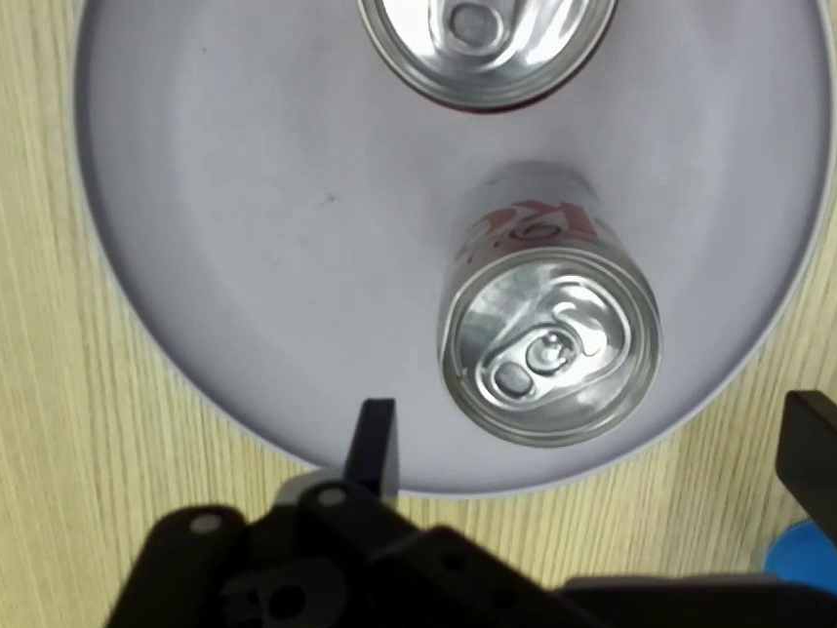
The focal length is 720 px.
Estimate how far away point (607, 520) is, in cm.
32.1
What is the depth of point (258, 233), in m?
0.276
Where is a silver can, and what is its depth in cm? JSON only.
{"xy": [485, 55], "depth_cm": 15.0}
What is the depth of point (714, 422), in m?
0.298
